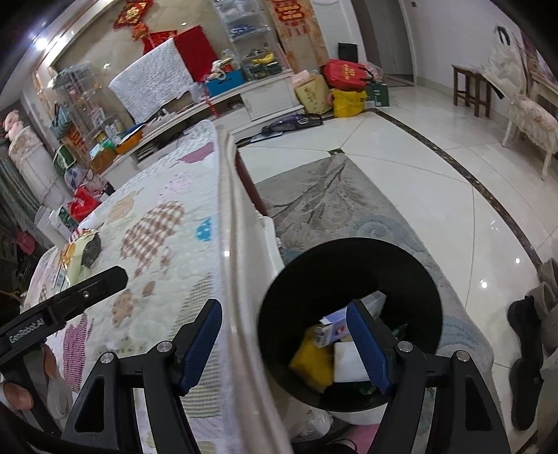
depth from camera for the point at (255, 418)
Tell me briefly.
The z-distance from the camera to the point at (255, 418) is 10.9cm.

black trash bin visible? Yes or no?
Yes

